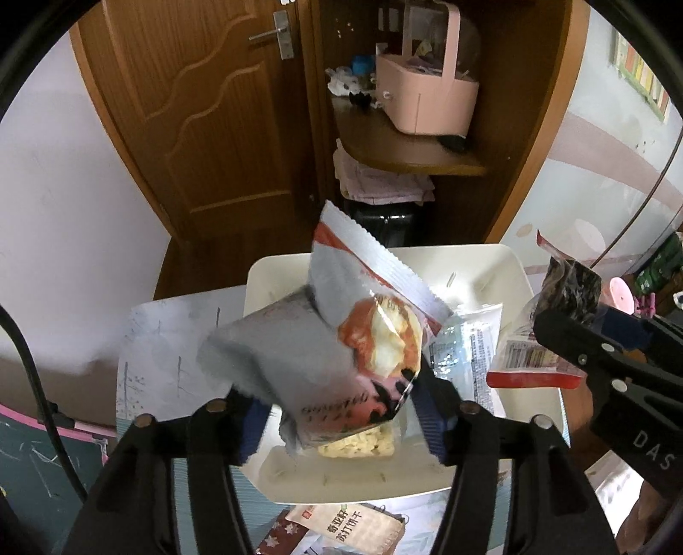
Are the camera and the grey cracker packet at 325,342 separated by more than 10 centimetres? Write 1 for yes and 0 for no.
0
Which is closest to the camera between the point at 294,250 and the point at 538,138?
the point at 538,138
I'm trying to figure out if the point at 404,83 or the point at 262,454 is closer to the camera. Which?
the point at 262,454
